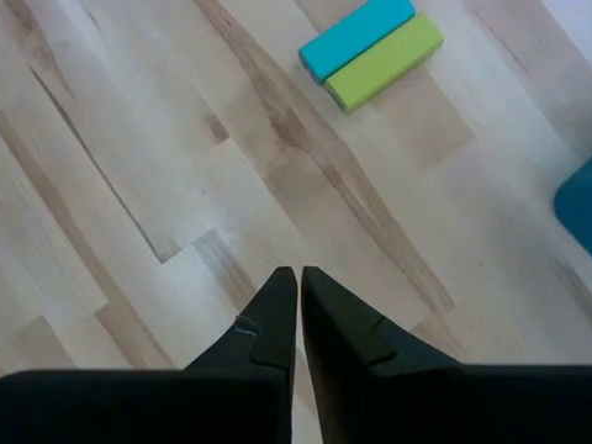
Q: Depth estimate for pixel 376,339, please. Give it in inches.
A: 2.7 in
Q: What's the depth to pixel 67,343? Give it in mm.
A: 261 mm
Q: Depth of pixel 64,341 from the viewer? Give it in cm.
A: 26.1 cm
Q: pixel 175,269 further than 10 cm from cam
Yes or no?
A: Yes
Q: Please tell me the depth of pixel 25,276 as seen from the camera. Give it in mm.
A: 261 mm
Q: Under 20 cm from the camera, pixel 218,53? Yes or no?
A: No
